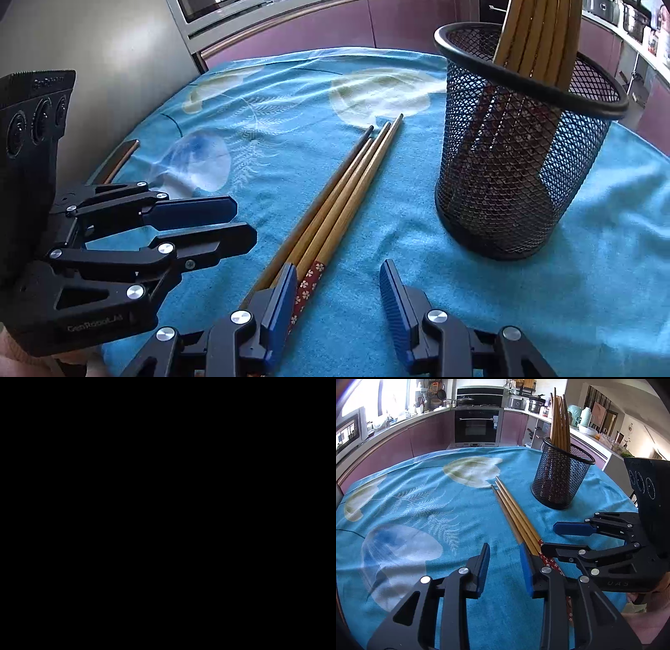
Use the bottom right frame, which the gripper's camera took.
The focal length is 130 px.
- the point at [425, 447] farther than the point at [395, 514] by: 86.3cm
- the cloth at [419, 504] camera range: 17.2cm
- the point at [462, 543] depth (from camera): 14.3cm
